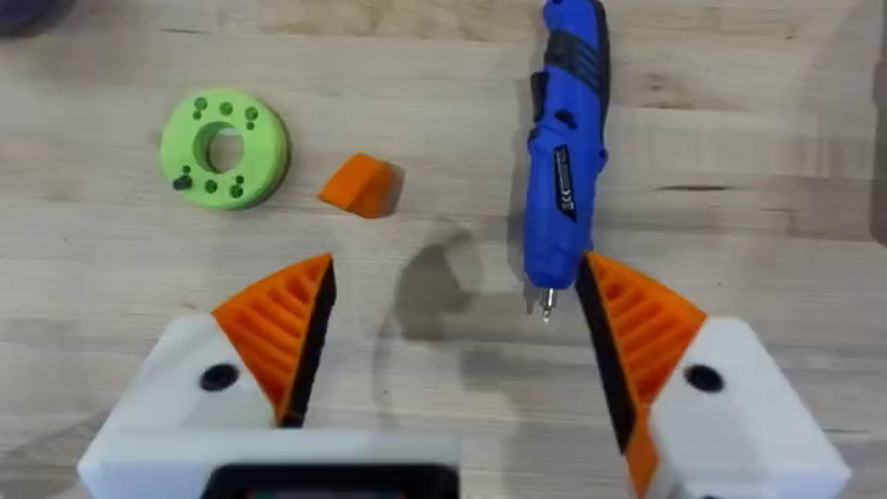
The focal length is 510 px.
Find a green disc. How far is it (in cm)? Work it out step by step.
Position in the image: (216, 110)
Opposite edges: (161, 142), (286, 156)
Size in pixels = √((286 − 161)² + (156 − 142)²) = 126 px
True size ≈ 9.2 cm
Depth = focal length × true size / size in pixels = 510 × 9.2 / 126 = 37.2 cm
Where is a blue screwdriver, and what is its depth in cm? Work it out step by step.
Position in the image: (571, 83)
Opposite edges: (531, 158), (605, 162)
Size in pixels = √((605 − 531)² + (162 − 158)²) = 74 px
True size ≈ 5.0 cm
Depth = focal length × true size / size in pixels = 510 × 5.0 / 74 = 34.5 cm
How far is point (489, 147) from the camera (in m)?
0.380
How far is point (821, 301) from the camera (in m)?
0.369
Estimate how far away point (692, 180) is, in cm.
37.4
